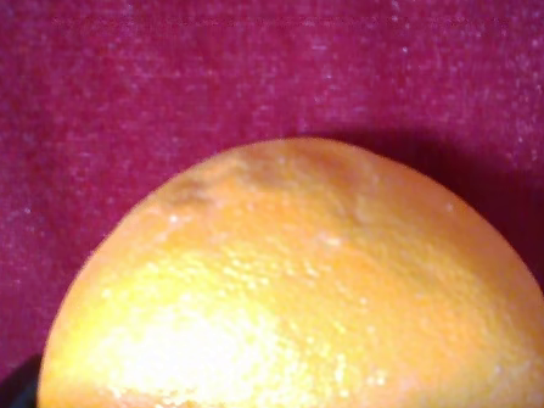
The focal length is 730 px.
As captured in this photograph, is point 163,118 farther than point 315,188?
Yes

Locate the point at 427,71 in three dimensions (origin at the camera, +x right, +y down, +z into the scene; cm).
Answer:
(2.5, -2.1, 12.0)

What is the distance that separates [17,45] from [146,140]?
2.7 centimetres

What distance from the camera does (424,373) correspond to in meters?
0.081

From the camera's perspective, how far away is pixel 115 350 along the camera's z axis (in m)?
0.086

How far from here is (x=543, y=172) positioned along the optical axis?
0.404ft

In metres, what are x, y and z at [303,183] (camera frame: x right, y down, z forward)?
(0.004, -0.003, 0.091)

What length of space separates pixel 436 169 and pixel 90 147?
6.1cm

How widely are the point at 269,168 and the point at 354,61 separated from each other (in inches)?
1.41

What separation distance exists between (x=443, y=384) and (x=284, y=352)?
0.71 inches

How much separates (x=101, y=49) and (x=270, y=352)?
67 mm

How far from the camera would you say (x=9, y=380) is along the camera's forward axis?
109 millimetres

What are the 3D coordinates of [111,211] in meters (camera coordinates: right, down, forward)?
(-0.030, 0.001, 0.136)

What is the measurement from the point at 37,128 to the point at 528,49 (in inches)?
3.31

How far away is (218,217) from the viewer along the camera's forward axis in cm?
8.8

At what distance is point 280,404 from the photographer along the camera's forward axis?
8.0cm

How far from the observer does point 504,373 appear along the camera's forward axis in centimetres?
8.3

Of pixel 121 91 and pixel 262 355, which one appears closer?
pixel 262 355

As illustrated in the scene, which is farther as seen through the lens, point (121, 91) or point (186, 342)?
point (121, 91)

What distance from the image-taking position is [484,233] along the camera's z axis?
9.6 cm

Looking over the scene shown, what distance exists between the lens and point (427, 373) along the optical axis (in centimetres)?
8.1
